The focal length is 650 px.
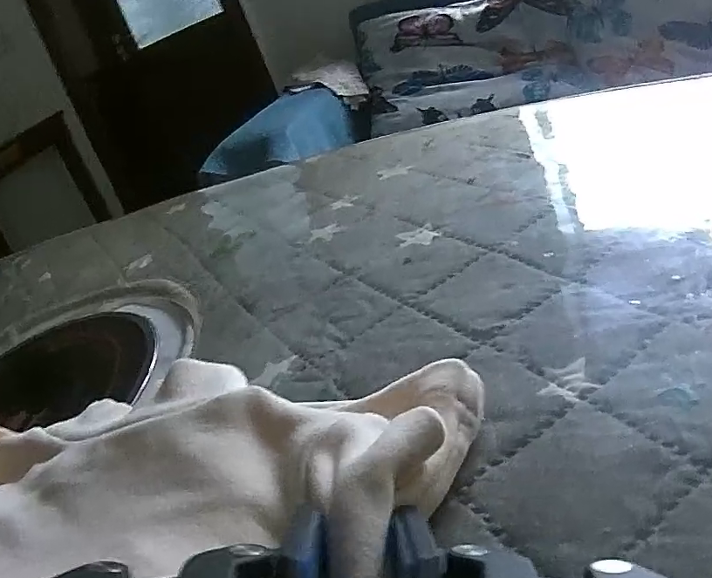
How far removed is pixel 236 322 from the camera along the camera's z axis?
1.137ft

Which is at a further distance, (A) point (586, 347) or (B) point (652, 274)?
(B) point (652, 274)

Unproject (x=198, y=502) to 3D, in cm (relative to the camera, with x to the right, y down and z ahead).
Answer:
(-4.9, 6.6, 19.0)

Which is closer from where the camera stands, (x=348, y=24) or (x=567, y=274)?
(x=567, y=274)

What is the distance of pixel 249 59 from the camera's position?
2.166 meters

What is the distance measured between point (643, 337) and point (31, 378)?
0.367m

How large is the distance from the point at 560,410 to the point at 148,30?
9.328 ft

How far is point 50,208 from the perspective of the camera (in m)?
2.742

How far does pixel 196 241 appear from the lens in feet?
1.613

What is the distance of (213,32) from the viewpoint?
2.331 metres

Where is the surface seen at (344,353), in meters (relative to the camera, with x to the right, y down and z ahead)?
(-0.005, 0.028, 0.280)

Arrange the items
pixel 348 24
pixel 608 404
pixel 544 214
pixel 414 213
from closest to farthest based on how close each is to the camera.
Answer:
pixel 608 404
pixel 544 214
pixel 414 213
pixel 348 24

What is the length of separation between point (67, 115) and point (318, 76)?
1.330 metres

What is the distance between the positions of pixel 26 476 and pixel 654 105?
46.4 centimetres

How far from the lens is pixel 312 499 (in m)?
0.156

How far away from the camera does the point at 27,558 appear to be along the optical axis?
19.7cm

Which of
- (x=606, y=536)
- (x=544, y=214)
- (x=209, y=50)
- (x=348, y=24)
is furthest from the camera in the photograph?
(x=209, y=50)

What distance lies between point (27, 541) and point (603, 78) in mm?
1648

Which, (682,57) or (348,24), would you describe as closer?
(682,57)

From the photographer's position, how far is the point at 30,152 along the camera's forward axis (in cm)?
230.7

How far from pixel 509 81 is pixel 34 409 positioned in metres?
1.499

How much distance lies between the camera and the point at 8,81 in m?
2.458

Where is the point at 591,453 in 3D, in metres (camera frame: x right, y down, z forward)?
(0.072, 0.049, 0.183)
